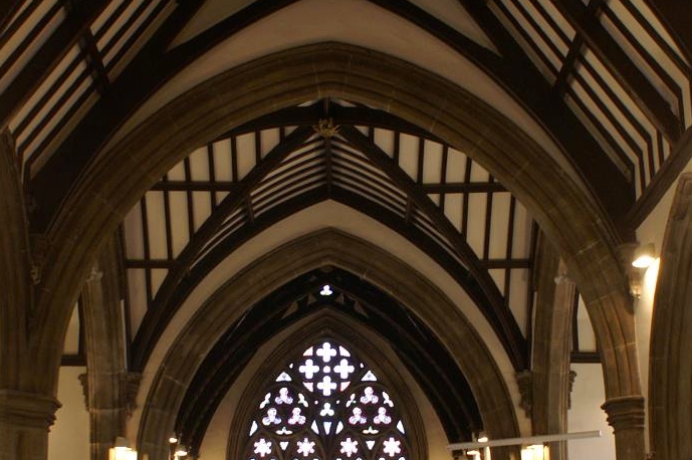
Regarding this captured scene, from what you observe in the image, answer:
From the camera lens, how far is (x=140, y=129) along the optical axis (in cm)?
1196

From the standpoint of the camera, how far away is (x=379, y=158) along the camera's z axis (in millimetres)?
15292

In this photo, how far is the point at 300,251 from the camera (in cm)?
1791

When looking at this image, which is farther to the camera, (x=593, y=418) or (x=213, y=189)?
(x=593, y=418)

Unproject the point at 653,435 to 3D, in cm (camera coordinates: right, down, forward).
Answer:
(254, 170, 1037)

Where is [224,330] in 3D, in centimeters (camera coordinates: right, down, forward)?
(-171, 143, 1790)

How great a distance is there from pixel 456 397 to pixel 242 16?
37.8ft

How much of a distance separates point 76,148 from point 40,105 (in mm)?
975

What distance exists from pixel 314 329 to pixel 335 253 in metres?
6.94

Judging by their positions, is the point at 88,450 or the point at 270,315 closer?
the point at 88,450

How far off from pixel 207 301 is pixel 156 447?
2.11 m

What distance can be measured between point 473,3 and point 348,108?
3.19m

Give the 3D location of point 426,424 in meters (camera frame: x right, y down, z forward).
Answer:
(1.58, 3.81, 24.69)

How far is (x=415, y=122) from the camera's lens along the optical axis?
12.4 meters

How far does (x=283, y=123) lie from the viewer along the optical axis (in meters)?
14.4

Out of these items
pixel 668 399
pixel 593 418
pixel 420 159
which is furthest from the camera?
pixel 593 418

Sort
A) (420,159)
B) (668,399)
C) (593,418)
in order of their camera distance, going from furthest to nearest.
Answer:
(593,418), (420,159), (668,399)

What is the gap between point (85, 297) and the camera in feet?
51.1

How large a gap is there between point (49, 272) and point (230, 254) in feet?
20.0

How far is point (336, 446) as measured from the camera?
24.9 metres

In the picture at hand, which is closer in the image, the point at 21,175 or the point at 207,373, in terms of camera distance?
the point at 21,175

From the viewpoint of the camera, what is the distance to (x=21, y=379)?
35.8 feet

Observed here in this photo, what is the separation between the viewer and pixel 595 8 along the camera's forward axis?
968 centimetres
